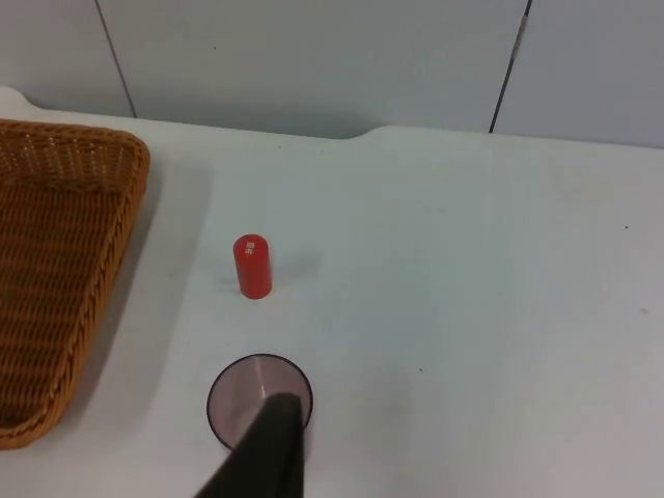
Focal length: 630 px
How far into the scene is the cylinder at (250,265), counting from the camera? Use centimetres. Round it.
52 centimetres
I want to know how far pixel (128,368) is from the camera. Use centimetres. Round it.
53 centimetres
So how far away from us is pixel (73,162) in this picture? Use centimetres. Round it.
61 centimetres
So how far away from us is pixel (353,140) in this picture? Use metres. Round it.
0.69 metres
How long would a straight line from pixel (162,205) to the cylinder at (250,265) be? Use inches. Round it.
6 inches
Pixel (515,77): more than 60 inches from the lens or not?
no
